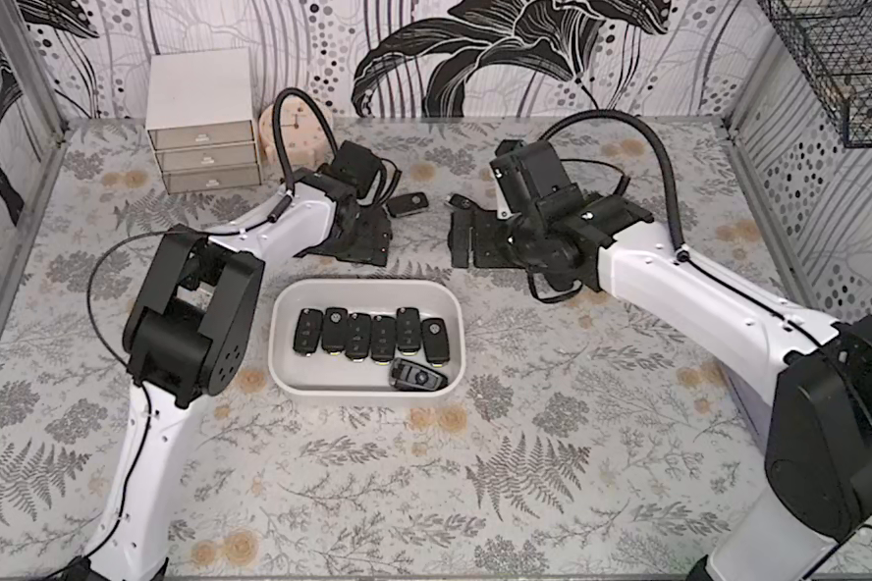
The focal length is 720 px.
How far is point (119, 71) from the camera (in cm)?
119.0
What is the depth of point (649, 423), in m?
0.896
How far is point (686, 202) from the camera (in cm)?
112.4
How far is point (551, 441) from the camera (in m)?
0.884
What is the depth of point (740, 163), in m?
1.231
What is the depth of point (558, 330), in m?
0.985
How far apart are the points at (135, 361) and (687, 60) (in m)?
0.999
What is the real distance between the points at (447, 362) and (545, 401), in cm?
13.3
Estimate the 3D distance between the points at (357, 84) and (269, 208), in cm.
55.4
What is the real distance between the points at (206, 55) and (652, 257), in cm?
79.7
